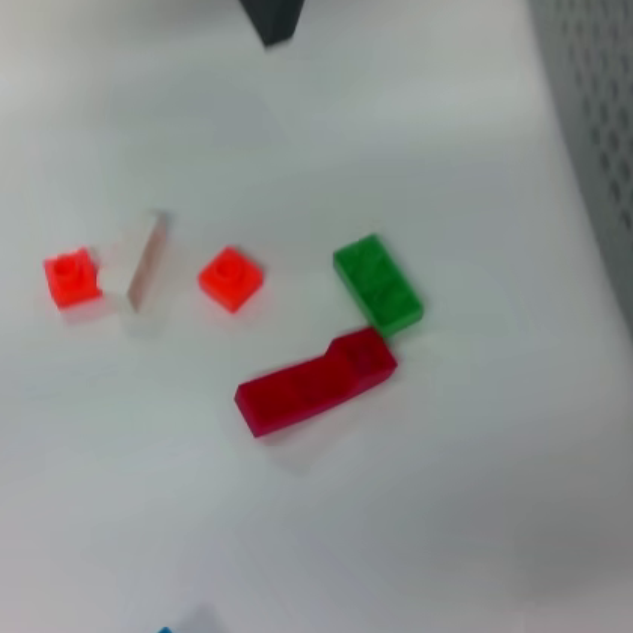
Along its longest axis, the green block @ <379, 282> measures 3 centimeters.
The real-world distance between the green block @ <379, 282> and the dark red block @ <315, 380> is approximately 4 centimeters.
